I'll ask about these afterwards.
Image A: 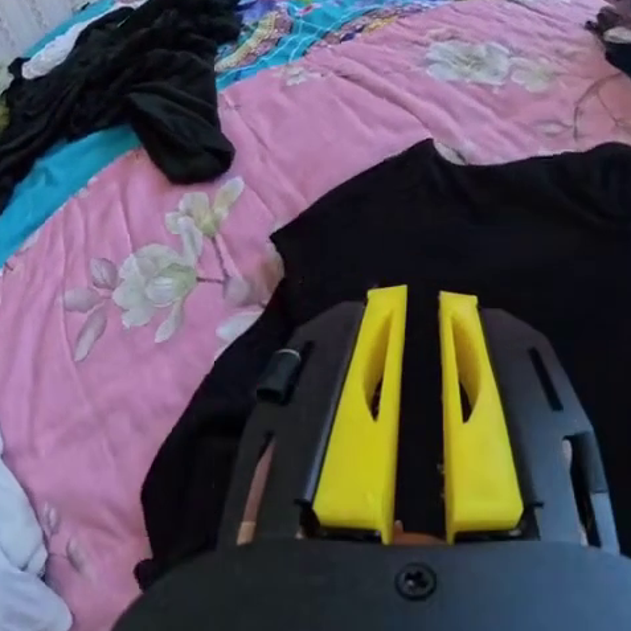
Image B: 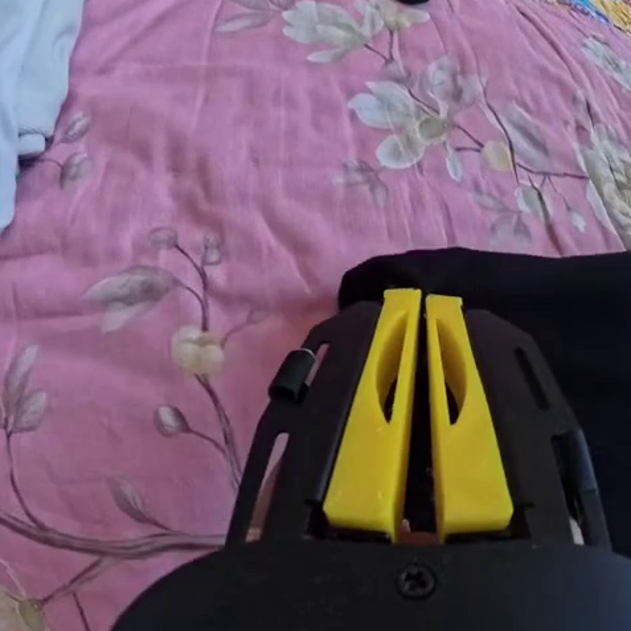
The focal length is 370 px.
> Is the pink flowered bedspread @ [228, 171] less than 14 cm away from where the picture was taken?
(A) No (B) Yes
A
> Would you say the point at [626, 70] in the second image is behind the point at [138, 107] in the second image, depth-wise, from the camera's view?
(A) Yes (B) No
A
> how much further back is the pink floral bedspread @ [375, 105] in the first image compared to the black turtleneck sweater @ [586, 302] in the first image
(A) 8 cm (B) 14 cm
B
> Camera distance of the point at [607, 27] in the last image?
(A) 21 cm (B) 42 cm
B
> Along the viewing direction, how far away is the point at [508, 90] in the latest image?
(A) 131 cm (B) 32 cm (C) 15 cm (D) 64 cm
B
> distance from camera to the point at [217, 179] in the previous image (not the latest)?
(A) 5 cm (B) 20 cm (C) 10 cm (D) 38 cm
D
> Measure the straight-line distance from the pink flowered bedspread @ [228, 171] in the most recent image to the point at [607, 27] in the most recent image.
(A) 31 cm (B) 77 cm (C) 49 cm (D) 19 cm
B
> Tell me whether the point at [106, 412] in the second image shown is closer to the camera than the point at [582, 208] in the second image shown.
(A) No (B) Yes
B
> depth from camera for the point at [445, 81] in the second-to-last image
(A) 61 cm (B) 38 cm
B
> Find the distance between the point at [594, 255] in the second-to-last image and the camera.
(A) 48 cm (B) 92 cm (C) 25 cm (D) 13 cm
C
